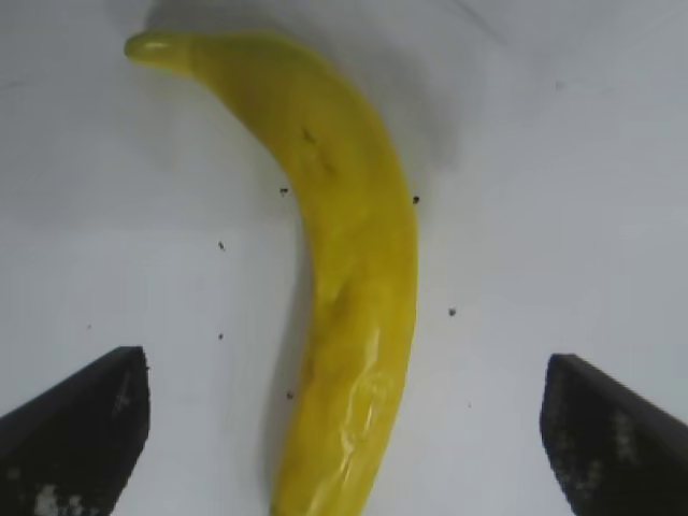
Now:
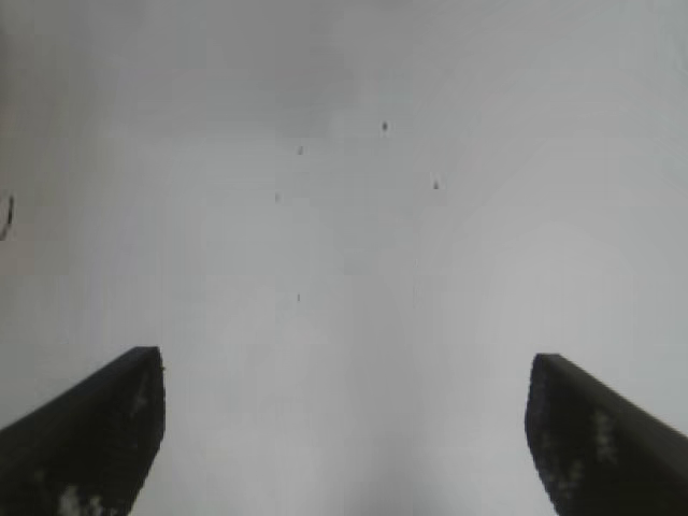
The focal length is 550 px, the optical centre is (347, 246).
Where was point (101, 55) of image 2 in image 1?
out of view
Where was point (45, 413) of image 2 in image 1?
on the gripper
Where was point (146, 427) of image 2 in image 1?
on the gripper
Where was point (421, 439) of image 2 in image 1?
out of view
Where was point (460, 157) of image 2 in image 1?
[482, 279]
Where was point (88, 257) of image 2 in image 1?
out of view
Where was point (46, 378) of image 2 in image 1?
out of view
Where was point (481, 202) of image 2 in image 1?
[487, 349]
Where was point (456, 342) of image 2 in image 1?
out of view
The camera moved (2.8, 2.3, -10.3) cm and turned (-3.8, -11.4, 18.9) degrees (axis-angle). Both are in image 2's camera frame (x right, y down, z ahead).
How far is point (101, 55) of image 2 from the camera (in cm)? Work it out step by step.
In image 1: out of view, so can't triangulate
Depth ≈ 29.9 cm
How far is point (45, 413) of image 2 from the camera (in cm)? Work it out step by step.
In image 1: it moves with the camera, so can't triangulate
Depth ≈ 8.8 cm
